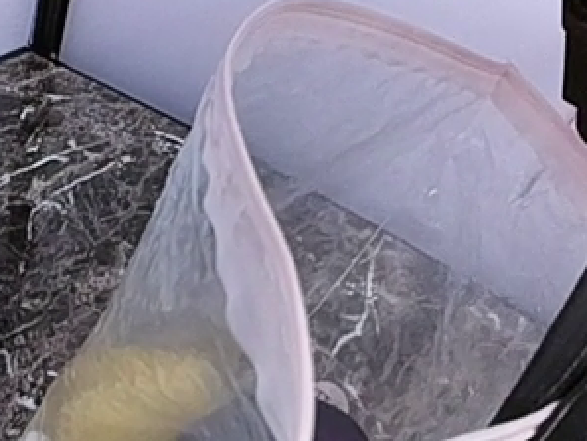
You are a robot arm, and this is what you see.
Question: Estimate the distance that separates the surface at 119,52 and the surface at 12,434.
A. 0.544 meters B. 0.138 meters C. 1.083 meters D. 0.274 meters
Answer: A

Question: Estimate depth: the surface at 20,190.
A. 0.239 meters B. 0.855 meters C. 0.365 meters D. 0.559 meters
Answer: D

Question: Between the surface at 62,58 and the surface at 38,192, what's the distance?
A. 0.181 meters B. 0.631 meters C. 0.338 meters
Answer: C

